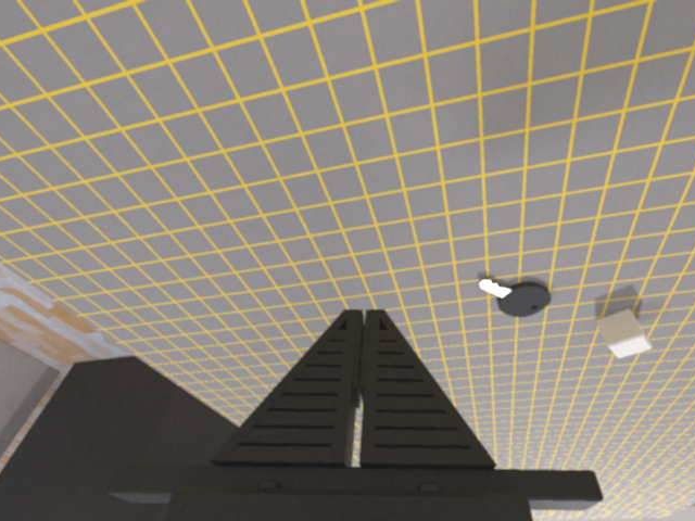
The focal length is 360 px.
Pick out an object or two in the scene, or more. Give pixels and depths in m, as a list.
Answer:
- key (518, 296): 0.191 m
- block (623, 333): 0.189 m

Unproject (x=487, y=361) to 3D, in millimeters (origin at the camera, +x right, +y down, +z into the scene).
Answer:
(104, 75, 253)

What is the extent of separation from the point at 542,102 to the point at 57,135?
185 mm

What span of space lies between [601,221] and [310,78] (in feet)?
0.46

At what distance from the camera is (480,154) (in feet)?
0.45

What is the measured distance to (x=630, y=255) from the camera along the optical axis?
16.6 cm

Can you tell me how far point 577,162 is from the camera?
13.4cm

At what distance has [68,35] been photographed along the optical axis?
12.6 cm

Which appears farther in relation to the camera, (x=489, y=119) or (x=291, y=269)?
(x=291, y=269)

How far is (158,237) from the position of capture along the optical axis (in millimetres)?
190

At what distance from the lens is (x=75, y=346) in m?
1.60

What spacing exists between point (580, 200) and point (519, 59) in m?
0.07

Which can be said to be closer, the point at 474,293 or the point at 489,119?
the point at 489,119

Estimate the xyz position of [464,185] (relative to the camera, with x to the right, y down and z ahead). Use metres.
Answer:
(0.051, -0.032, 0.148)

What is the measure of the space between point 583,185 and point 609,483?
0.55 m

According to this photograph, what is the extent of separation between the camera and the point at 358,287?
204 millimetres

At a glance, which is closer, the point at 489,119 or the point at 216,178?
the point at 489,119

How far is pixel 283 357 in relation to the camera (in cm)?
27.1
